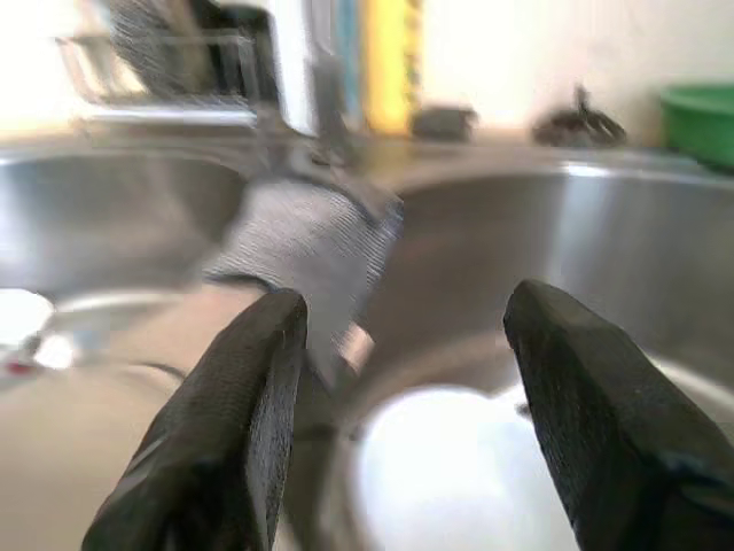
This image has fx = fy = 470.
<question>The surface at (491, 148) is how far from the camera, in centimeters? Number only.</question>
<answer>40.6</answer>
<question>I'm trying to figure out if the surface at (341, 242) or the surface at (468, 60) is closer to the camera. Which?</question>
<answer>surface at (341, 242)</answer>
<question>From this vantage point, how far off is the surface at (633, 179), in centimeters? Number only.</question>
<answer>34.2</answer>
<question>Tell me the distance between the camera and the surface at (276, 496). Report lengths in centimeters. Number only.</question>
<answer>7.5</answer>
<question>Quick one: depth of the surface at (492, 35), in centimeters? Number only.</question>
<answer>40.0</answer>
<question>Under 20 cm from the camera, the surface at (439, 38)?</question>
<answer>No.</answer>
